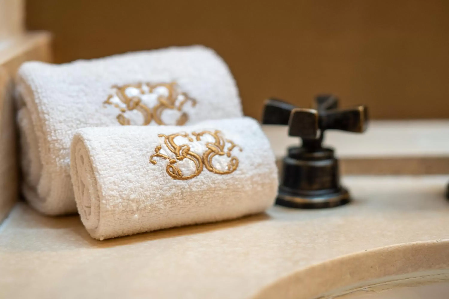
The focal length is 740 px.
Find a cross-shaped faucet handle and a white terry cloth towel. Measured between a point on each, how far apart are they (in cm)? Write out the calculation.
Cross-shaped faucet handle: at (315, 118), depth ≈ 49.6 cm
White terry cloth towel: at (111, 105), depth ≈ 49.2 cm
Difference across the image ≈ 13.6 cm
Depth difference = 49.6 - 49.2 = 0.4 cm
Straight-line distance = √(difference across the image² + depth difference²) = √(13.6² + 0.4²) = 13.6 cm
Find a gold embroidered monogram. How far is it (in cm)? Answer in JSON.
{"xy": [149, 102], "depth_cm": 50.1}
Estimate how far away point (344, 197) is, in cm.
52.2
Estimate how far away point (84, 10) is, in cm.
61.6
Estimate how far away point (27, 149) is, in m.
0.500
